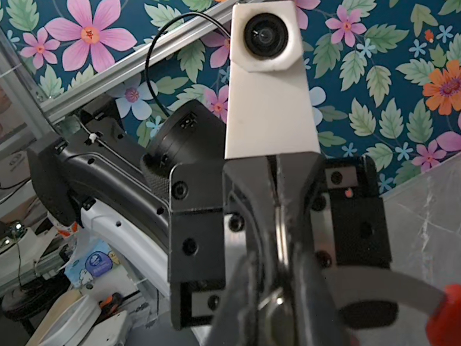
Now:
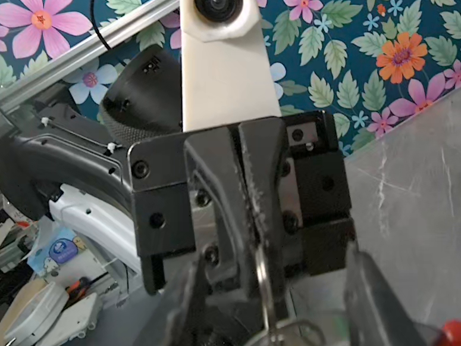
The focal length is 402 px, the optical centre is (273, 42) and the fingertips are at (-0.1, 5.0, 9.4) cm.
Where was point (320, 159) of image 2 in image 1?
[358, 202]
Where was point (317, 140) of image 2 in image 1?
[357, 185]
